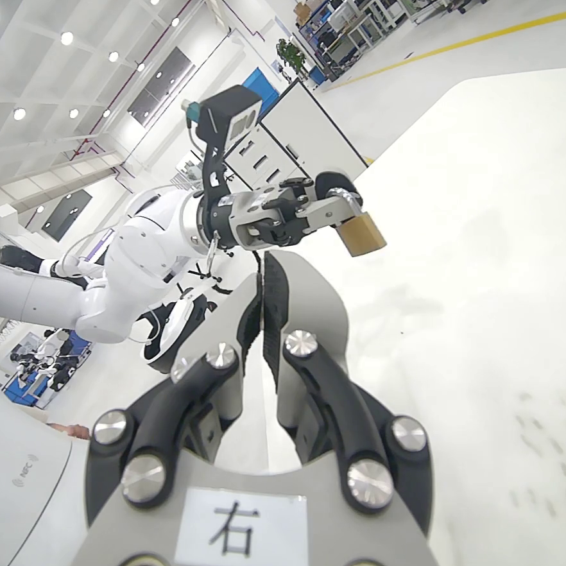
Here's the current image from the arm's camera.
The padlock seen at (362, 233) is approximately 2.9 cm in width.
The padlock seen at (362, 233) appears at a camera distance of 26.0 cm.
